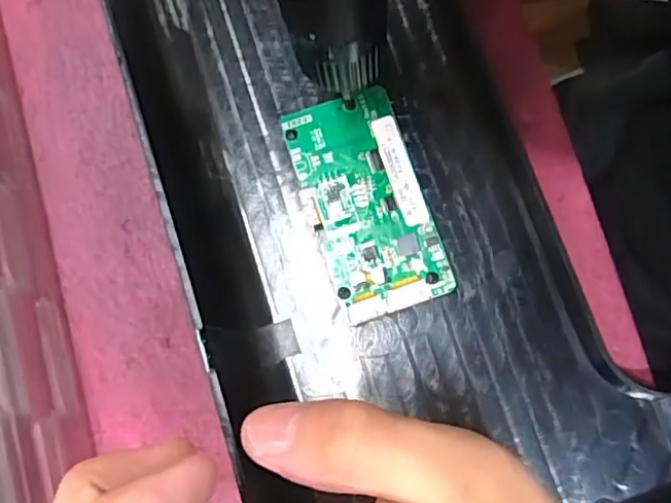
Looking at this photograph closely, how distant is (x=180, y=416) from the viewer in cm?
26.0

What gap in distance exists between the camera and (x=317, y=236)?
0.260m

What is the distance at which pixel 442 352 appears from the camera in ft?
0.818

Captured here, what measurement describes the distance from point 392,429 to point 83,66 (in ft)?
0.781

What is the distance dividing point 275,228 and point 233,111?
0.054 m

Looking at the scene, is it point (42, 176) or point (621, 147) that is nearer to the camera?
point (42, 176)

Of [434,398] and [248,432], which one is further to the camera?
[434,398]

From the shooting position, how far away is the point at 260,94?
0.267m

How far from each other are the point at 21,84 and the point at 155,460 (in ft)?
0.725

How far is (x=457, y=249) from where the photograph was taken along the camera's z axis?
0.256 m

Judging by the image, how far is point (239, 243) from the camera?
273mm

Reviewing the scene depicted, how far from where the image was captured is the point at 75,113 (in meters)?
0.295

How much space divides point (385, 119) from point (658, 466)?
182mm

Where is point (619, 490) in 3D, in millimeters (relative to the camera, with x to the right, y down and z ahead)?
(110, 94, 228)

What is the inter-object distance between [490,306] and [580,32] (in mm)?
744

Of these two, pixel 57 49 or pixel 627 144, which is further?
pixel 627 144

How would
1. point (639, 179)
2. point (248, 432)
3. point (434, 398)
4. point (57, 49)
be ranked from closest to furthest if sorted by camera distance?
point (248, 432)
point (434, 398)
point (57, 49)
point (639, 179)

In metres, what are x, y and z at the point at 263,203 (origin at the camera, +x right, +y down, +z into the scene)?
(-0.030, -0.021, 0.269)

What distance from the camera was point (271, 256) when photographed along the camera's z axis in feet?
0.873

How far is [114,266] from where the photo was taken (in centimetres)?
27.9

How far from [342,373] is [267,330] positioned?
0.119 feet

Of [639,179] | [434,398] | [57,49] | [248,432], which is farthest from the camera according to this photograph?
[639,179]

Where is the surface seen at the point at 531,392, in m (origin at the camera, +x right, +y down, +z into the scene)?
(0.080, 0.058, 0.243)
